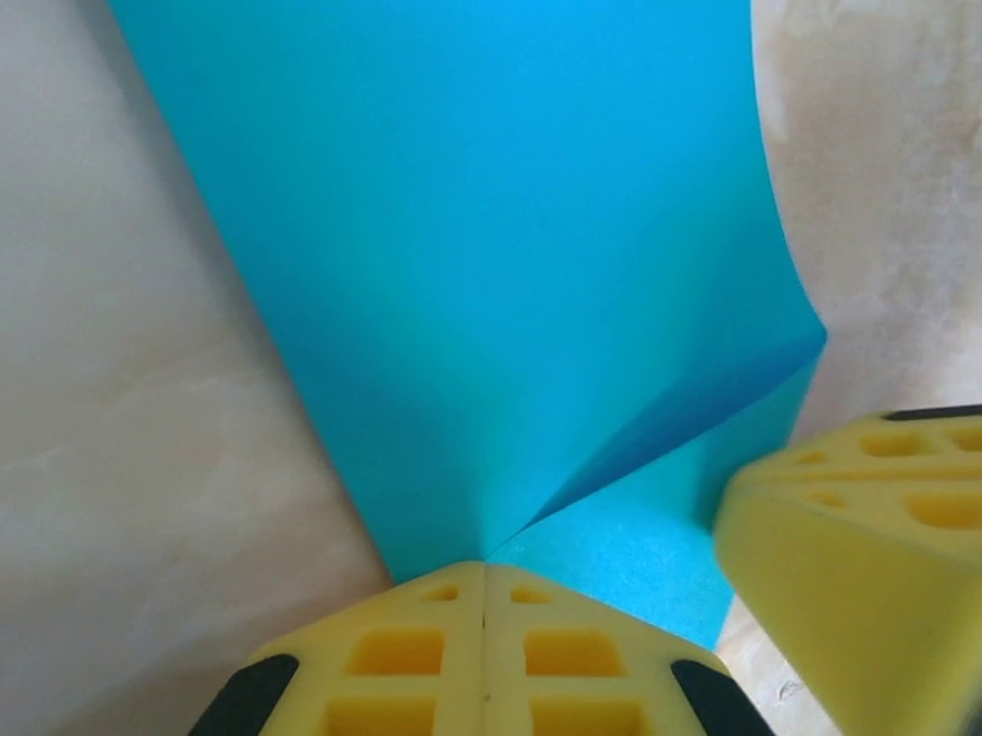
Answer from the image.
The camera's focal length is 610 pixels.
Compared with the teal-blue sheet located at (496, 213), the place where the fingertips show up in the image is lower.
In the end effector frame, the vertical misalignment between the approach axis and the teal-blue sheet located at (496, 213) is 5.5 cm up.
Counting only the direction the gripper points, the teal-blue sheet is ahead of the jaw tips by 1.4 cm.
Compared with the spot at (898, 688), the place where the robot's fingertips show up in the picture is higher.
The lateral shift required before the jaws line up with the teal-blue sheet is 0.1 cm right.
